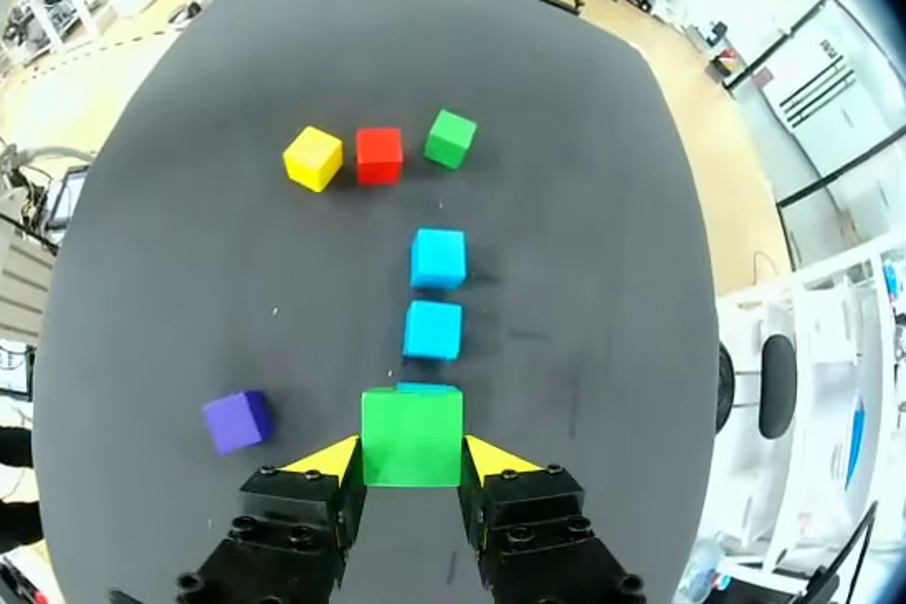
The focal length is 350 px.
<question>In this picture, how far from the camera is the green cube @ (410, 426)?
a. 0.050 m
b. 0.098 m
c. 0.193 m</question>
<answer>b. 0.098 m</answer>
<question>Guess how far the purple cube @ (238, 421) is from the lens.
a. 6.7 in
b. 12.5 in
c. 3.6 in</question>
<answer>a. 6.7 in</answer>
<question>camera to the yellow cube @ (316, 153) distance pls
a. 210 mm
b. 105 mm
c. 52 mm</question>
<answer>a. 210 mm</answer>
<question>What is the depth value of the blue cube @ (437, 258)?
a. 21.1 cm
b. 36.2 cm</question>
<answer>a. 21.1 cm</answer>
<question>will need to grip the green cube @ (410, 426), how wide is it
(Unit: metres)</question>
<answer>0.030 m</answer>
